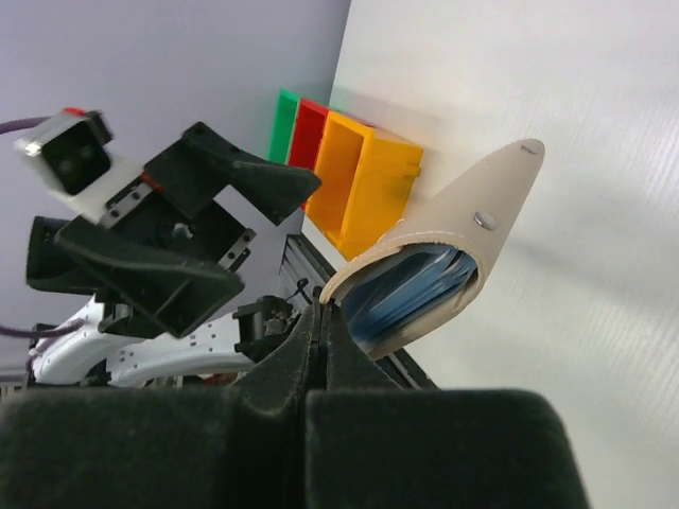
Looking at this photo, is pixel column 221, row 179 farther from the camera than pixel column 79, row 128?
yes
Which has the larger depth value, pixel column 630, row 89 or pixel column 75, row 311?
pixel column 75, row 311
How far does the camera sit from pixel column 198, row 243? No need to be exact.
12 inches
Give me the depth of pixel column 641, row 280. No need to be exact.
10 inches
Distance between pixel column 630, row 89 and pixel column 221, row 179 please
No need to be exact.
12 inches
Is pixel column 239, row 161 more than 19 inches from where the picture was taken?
no
